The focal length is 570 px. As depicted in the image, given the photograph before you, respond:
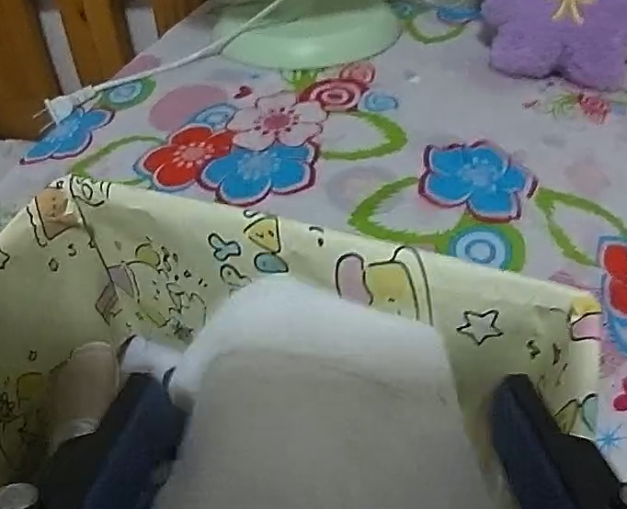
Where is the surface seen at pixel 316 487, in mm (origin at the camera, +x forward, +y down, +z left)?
(104, 45, 0)

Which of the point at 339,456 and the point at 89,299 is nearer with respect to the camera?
the point at 339,456

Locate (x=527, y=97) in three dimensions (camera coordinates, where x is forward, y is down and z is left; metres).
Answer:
(0.411, -0.123, -0.168)

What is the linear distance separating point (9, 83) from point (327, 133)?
0.67 meters

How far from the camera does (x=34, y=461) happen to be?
201mm

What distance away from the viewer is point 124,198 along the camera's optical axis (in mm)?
193

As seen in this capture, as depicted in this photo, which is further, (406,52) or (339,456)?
(406,52)

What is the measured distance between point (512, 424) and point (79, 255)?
174mm

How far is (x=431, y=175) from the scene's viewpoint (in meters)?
0.35

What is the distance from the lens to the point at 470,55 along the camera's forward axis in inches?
18.23

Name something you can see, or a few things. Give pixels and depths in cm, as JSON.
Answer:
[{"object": "white fluffy folded cloth", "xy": [333, 453], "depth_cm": 11.1}]

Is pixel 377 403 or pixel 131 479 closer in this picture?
pixel 131 479

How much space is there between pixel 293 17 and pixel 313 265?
368 mm

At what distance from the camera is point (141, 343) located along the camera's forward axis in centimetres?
25.3

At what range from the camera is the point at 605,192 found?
330 millimetres

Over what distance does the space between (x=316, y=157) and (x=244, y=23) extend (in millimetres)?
192

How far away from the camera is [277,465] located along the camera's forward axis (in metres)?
0.11

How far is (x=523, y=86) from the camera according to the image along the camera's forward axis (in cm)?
42.4
